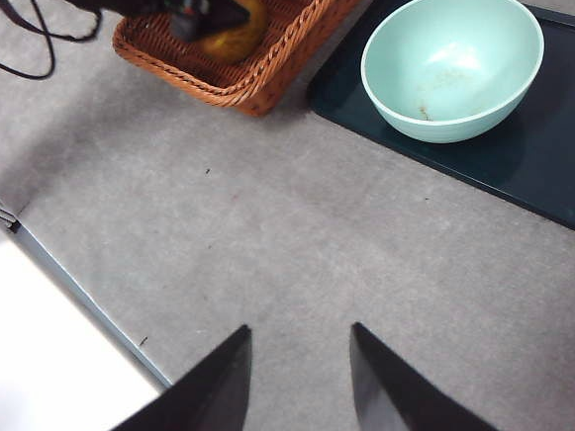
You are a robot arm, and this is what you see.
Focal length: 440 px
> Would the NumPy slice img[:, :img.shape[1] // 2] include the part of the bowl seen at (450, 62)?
no
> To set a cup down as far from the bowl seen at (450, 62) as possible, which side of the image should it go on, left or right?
left
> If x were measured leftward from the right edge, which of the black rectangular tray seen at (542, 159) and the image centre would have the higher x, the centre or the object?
the centre
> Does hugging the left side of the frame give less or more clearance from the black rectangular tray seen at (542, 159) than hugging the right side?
more
